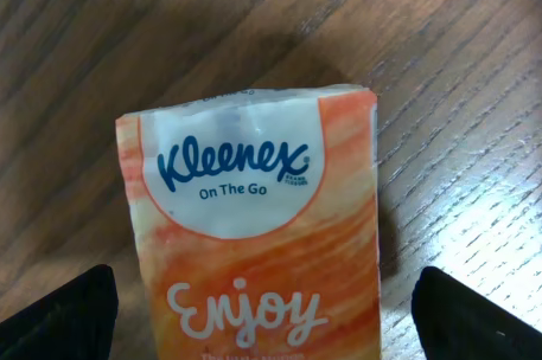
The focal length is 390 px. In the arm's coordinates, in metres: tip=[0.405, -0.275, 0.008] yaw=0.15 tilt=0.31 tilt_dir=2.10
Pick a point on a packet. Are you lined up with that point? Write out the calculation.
Packet: at (249, 169)
Where the gripper would land: (257, 289)
Offset right in the image: about 0.000 m
Offset up in the image: about 0.035 m
Image right, in the arm's axes = (cos(yaw), sin(yaw)) = (cos(0.15), sin(0.15)) = (0.989, 0.149)
Image up, in the arm's axes = (-sin(yaw), cos(yaw)) = (-0.149, 0.989)
Move = offset right * image right + offset up * image up = 0.000 * (0.989, 0.149) + 0.035 * (-0.149, 0.989) = (-0.005, 0.035) m
New position = tip + move = (0.405, -0.275) + (-0.005, 0.035) = (0.400, -0.240) m
Distance to move = sqrt((-0.005)^2 + 0.035^2) = 0.035 m
Lined up (within 0.02 m)? 0.035 >= 0.02, so no
